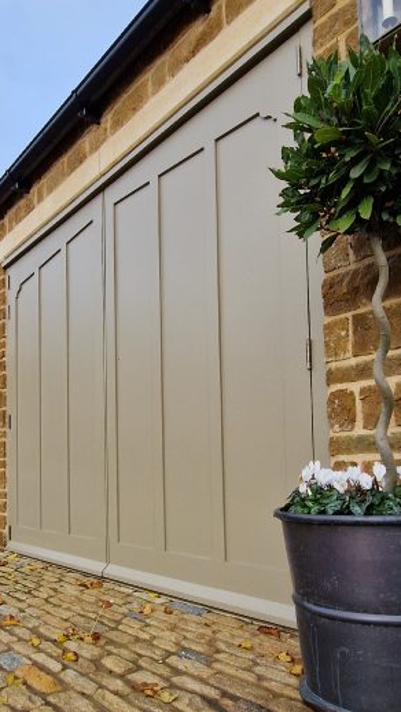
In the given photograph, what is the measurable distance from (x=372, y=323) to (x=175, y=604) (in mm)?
1741

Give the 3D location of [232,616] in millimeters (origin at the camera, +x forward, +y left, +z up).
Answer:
(2553, -163, -1301)

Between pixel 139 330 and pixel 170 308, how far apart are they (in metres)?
0.32

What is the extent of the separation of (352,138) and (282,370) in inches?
41.4

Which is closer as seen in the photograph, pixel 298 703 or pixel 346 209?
pixel 298 703

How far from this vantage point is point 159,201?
11.5 ft

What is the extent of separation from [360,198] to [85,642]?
6.52ft

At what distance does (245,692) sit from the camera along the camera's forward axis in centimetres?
168

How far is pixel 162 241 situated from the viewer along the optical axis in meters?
3.43

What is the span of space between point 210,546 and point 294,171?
1.80 metres

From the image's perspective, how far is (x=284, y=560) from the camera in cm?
243

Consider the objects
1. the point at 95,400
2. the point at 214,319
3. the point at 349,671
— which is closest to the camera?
the point at 349,671

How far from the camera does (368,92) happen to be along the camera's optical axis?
5.74 ft

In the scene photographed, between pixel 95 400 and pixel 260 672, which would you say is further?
pixel 95 400

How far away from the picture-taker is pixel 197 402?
2.98 metres

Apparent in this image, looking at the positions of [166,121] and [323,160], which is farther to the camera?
[166,121]

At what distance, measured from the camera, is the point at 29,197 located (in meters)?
4.94

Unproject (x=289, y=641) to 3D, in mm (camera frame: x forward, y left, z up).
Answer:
(2206, -383, -1230)

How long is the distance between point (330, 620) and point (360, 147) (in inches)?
55.0

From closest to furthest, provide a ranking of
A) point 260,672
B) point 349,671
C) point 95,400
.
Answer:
point 349,671, point 260,672, point 95,400

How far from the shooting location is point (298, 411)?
2.48 metres

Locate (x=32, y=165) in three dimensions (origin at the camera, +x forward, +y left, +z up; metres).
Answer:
(4.77, 1.41, 1.52)

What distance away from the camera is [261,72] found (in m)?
2.97
